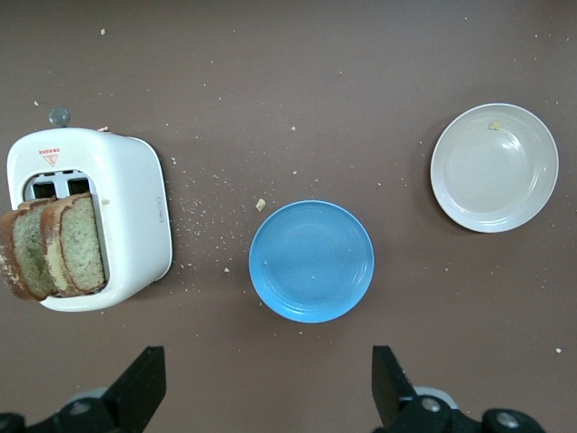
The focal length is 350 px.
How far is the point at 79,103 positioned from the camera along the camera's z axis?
1.834 feet

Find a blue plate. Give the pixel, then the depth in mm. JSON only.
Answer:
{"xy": [312, 259], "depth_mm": 573}

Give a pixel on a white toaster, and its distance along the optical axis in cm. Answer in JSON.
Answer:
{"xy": [134, 207], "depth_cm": 44.9}

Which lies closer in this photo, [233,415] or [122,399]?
[122,399]

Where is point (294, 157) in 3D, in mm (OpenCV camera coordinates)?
(10, -93, 563)

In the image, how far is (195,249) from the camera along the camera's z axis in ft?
1.904

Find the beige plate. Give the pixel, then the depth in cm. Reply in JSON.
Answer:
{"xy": [494, 167], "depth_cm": 54.3}

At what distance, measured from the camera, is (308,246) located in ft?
1.873

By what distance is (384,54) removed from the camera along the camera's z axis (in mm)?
545

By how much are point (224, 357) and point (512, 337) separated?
0.489 m

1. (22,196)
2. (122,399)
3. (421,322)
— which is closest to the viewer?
(122,399)

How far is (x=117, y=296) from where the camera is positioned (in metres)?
0.429

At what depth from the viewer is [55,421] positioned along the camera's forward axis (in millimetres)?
99

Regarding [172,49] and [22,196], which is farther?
[172,49]

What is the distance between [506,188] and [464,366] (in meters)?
0.306

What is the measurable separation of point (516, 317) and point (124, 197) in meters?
0.632

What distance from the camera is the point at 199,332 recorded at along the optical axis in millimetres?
595

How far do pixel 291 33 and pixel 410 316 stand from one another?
0.494 meters

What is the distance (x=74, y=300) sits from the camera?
0.427m

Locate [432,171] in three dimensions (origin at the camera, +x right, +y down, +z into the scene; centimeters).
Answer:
(22.2, -7.0, 54.2)
